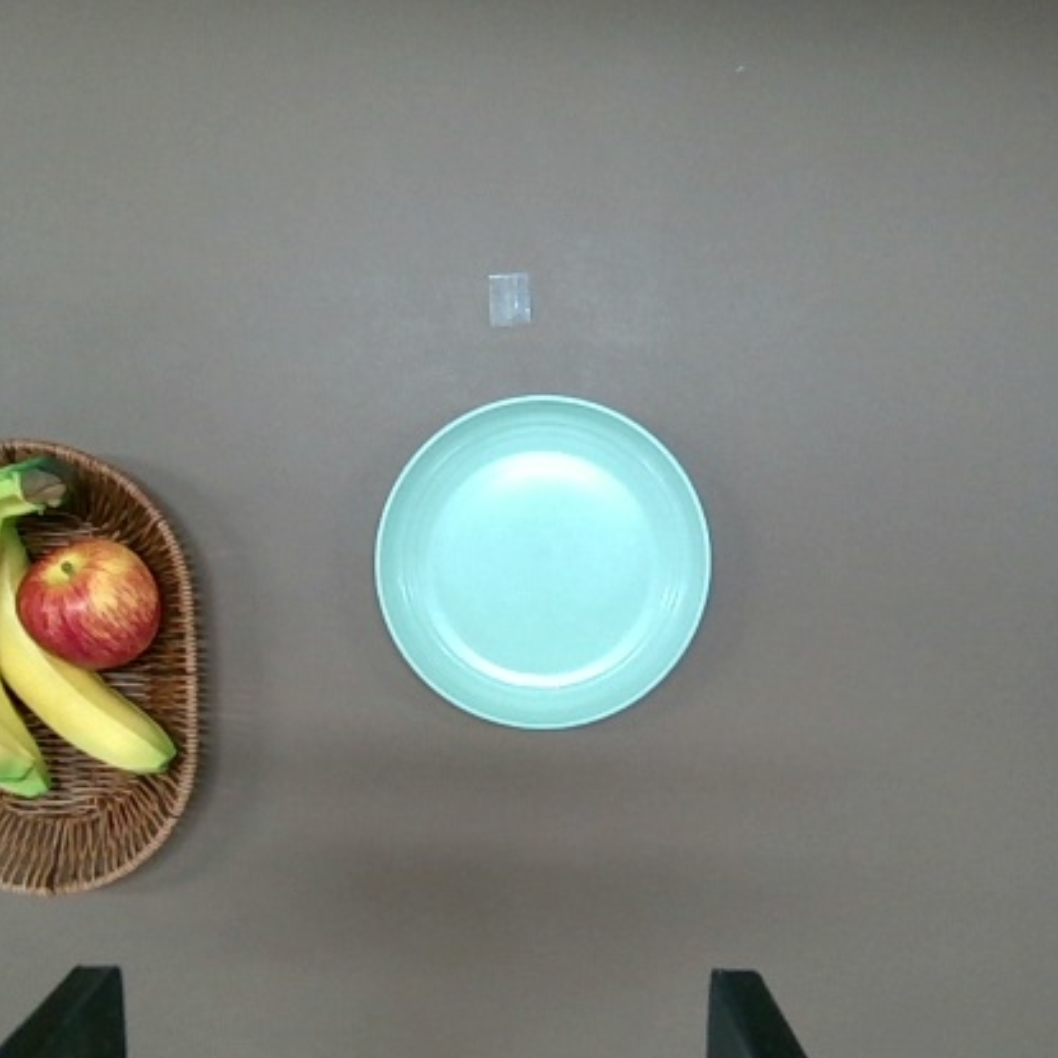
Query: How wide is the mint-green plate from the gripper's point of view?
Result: 198 millimetres
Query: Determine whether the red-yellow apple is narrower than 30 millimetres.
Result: no
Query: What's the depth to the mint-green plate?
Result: Roughly 604 millimetres.
